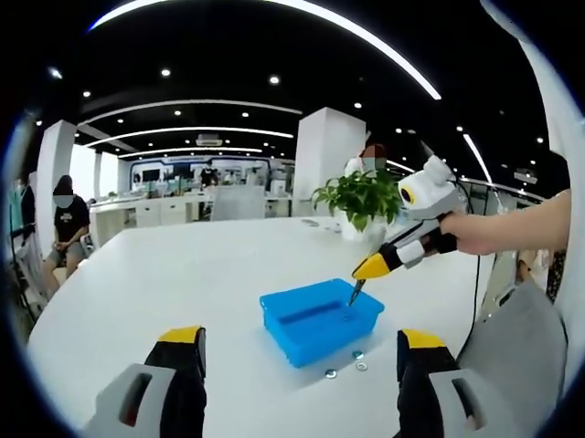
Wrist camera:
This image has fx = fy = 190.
camera depth of the potted plant @ [364, 203] - 72.0 centimeters
camera depth of the surface at [317, 235] - 87.5 centimeters
camera depth of the surface at [434, 162] - 19.2 centimeters
camera depth of the container @ [320, 319] - 31.9 centimeters
